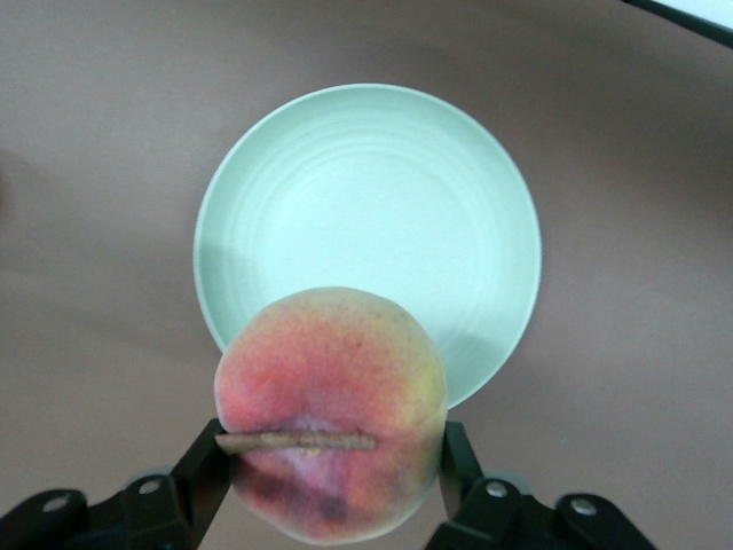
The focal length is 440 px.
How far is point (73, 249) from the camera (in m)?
0.31
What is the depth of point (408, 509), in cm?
13.2
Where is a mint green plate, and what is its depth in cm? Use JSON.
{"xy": [372, 188], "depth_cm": 30.8}
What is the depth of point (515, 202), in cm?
30.0
